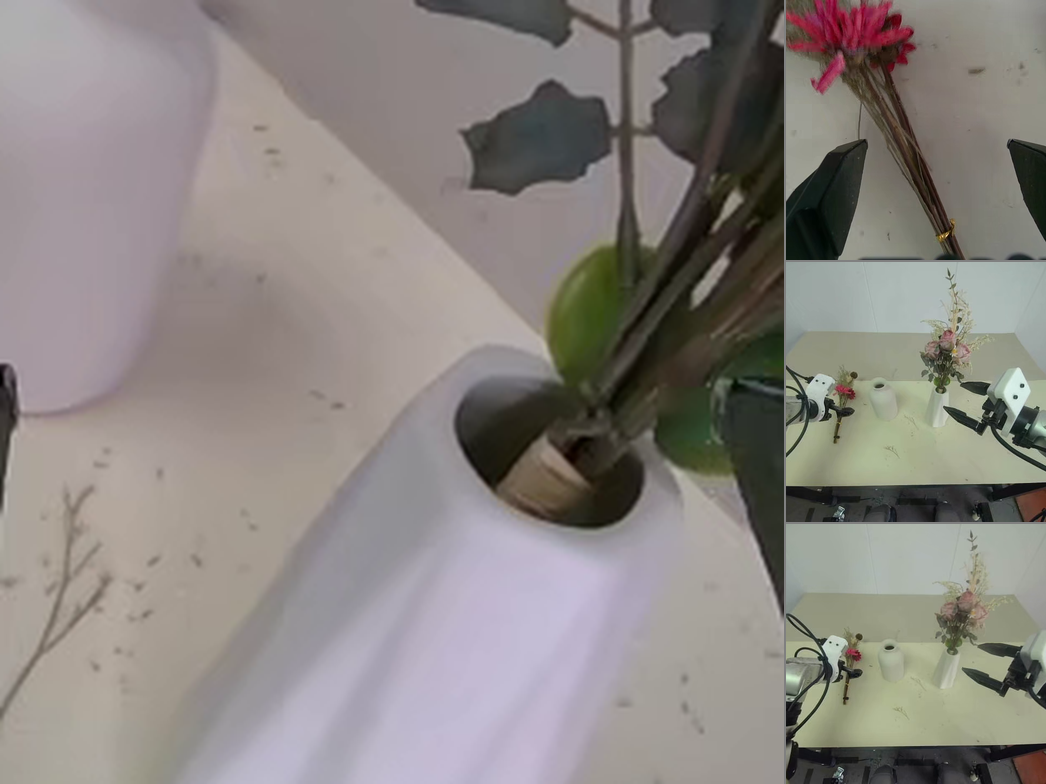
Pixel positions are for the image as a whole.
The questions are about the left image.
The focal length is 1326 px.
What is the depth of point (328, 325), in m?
0.428
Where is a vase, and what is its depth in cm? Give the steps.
Position in the image: (402, 698)
Endpoints: (256, 609), (576, 767)
Size in pixels = sqrt((576 - 256)^2 + (767 - 609)^2) = 357 px
True size: about 6.0 cm
Distance = focal length * true size / size in pixels = 1326 * 6.0 / 357 = 22.3 cm
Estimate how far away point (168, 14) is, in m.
0.301
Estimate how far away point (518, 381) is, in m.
0.211
